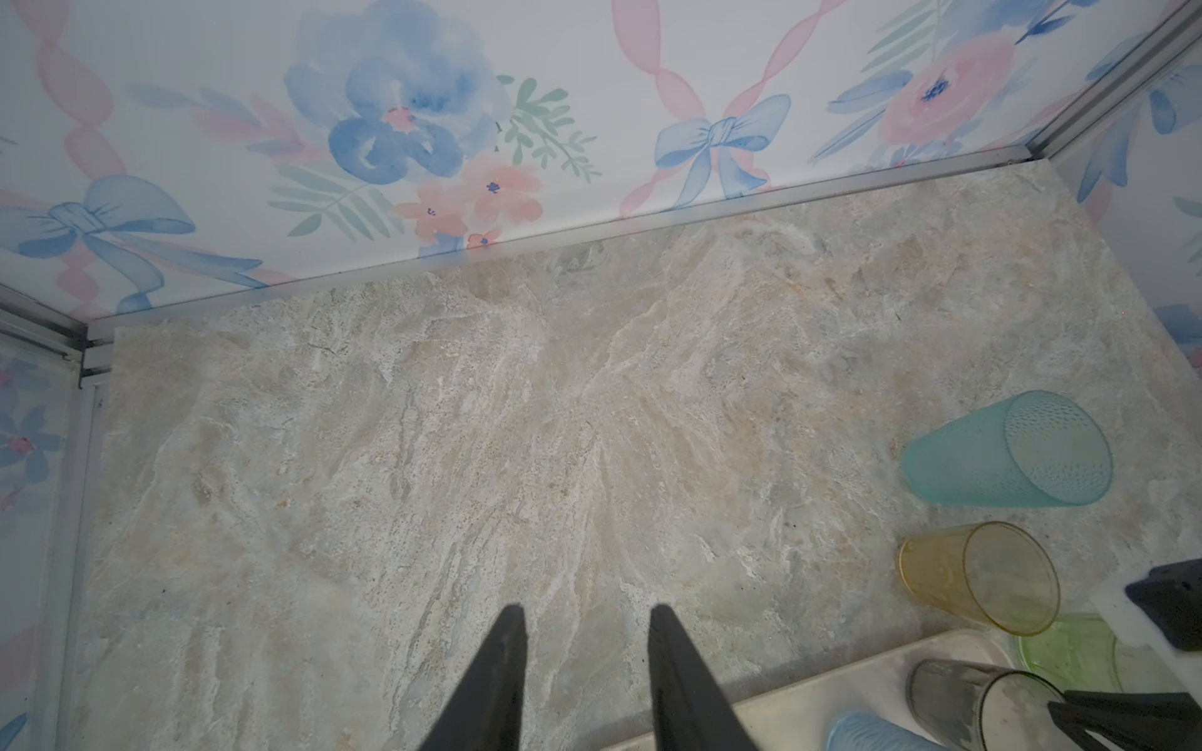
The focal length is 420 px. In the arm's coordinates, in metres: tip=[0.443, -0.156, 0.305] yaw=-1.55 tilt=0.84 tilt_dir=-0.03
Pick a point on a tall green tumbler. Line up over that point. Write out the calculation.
Tall green tumbler: at (1024, 455)
Where the gripper would land: (574, 573)
Error right in the picture ≈ 0.326 m
Error up in the picture ≈ 0.077 m
Picture right, in the arm's axes = (cos(yaw), sin(yaw)) = (cos(-1.55), sin(-1.55)) = (0.021, -1.000)
Picture up, in the arm's axes = (-sin(yaw), cos(yaw)) = (1.000, 0.021)
Move = error right × picture right + error up × picture up = 0.326 × (0.021, -1.000) + 0.077 × (1.000, 0.021) = (0.084, -0.324) m
Goal = tip + move = (0.443, -0.156) + (0.084, -0.324) = (0.527, -0.480) m
Distance to move = √(0.084² + (-0.324)²) = 0.335 m
Lined up to begin with (within 0.02 m)? 0.335 ≥ 0.02, so no
